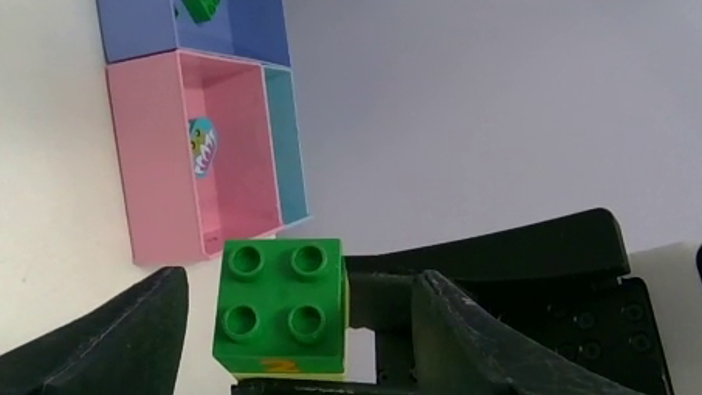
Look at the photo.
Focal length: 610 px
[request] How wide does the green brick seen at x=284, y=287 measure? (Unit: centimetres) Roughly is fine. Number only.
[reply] 3
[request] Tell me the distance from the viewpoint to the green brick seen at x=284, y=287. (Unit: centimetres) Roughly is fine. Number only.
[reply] 16
